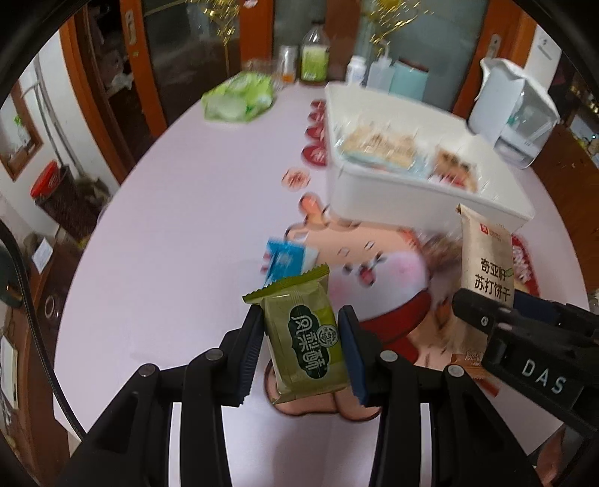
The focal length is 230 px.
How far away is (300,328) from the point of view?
0.104m

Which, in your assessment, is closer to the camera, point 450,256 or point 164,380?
point 164,380

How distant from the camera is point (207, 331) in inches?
7.52

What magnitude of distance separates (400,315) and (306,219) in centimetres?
14.6

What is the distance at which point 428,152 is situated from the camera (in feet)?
1.146

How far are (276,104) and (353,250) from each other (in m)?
0.368

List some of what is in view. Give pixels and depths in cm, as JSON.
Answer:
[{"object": "round pink table", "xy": [169, 225], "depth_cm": 24.6}, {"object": "green wipes pack", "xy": [240, 96], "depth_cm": 34.5}, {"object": "green pastry packet", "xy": [305, 337], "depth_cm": 10.2}]

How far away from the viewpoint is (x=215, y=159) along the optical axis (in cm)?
30.7

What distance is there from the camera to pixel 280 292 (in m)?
0.114

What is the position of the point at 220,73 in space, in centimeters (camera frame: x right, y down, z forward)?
(-25.2, -59.0, 54.9)

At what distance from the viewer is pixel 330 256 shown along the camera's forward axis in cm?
23.6

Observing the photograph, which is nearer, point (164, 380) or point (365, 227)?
point (164, 380)

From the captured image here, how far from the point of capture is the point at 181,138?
34.0cm

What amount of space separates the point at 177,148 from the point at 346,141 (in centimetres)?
27.7

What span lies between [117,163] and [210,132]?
898 millimetres

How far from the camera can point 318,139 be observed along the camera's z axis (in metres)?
0.345

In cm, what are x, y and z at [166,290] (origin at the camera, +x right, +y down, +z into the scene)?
(-13.4, 3.7, 20.6)

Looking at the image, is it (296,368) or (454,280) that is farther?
(454,280)
